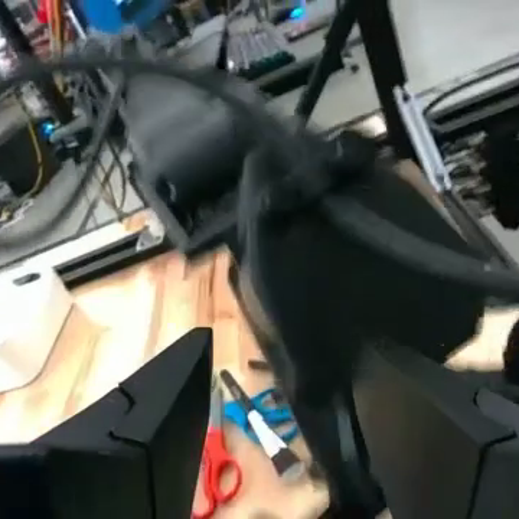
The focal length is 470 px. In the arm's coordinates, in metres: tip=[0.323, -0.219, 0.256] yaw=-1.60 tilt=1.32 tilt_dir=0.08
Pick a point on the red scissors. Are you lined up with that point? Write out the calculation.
Red scissors: at (218, 463)
Going straight down, the gripper lands: below the picture
Error right in the picture ≈ -0.144 m
Error up in the picture ≈ 0.153 m
Picture right, in the arm's axes = (cos(yaw), sin(yaw)) = (cos(-1.60), sin(-1.60)) = (-0.029, -1.000)
Picture up, in the arm's axes = (-sin(yaw), cos(yaw)) = (1.000, -0.029)
Move = error right × picture right + error up × picture up = -0.144 × (-0.029, -1.000) + 0.153 × (1.000, -0.029) = (0.157, 0.140) m
Goal = tip + move = (0.323, -0.219) + (0.157, 0.140) = (0.480, -0.079) m
Length of the move = √(0.157² + 0.140²) = 0.210 m
Lined up (within 0.02 m)? 0.210 ≥ 0.02, so no
